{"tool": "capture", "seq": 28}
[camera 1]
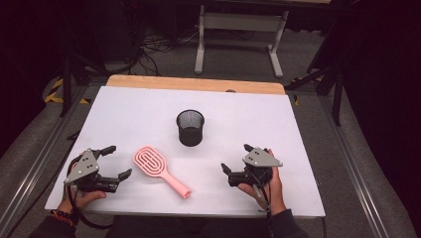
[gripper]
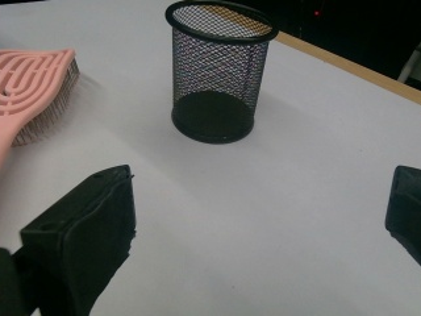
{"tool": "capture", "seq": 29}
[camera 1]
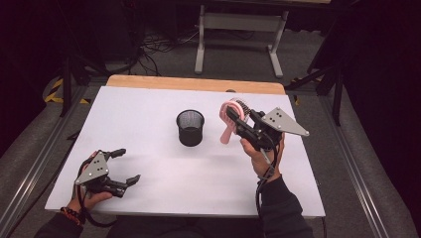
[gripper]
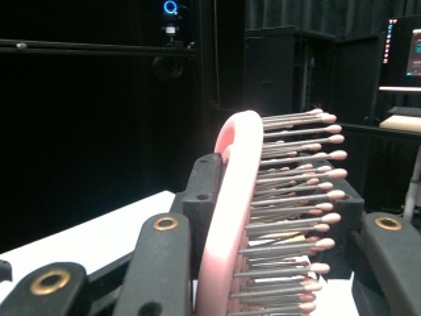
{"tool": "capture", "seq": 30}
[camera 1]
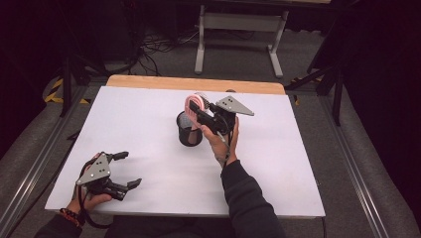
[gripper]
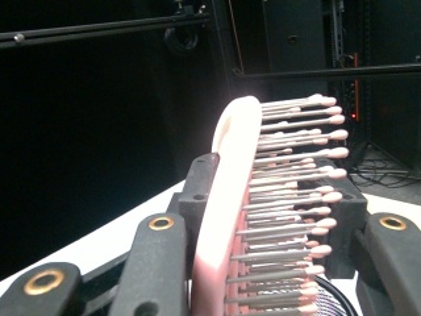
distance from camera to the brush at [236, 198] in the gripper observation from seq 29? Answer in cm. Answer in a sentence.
Looking through the camera, the brush at [236, 198] in the gripper observation from seq 29 is about 7.1 centimetres away.
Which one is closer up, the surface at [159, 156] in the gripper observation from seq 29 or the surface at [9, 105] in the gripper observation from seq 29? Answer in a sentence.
Between the surface at [159, 156] in the gripper observation from seq 29 and the surface at [9, 105] in the gripper observation from seq 29, the one closer to the camera is the surface at [9, 105] in the gripper observation from seq 29.
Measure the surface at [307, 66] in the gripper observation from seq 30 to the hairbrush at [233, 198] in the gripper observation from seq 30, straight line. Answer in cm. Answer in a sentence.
The distance of the surface at [307, 66] in the gripper observation from seq 30 from the hairbrush at [233, 198] in the gripper observation from seq 30 is about 145.0 centimetres.
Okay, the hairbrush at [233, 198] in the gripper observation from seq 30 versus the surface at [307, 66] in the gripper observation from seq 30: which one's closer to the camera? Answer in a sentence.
Between the hairbrush at [233, 198] in the gripper observation from seq 30 and the surface at [307, 66] in the gripper observation from seq 30, the one closer to the camera is the hairbrush at [233, 198] in the gripper observation from seq 30.
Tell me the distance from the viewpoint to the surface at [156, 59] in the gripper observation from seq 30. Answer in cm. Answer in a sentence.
Seen from the camera, the surface at [156, 59] in the gripper observation from seq 30 lies at a depth of 122.2 centimetres.
